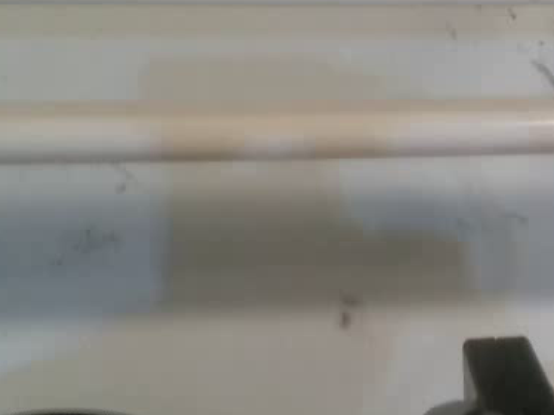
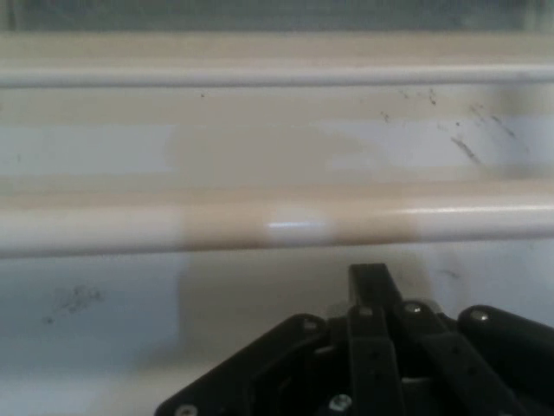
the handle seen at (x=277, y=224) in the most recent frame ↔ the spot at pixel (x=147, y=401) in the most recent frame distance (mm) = 130
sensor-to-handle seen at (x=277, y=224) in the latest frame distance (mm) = 149
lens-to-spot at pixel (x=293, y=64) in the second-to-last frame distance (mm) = 433
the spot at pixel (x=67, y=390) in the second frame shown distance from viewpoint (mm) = 234
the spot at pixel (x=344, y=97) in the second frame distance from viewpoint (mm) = 326
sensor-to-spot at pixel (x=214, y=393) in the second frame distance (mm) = 105
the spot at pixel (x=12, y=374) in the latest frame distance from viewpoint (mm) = 236
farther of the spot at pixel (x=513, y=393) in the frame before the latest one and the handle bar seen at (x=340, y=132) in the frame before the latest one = handle bar seen at (x=340, y=132) in the frame before the latest one
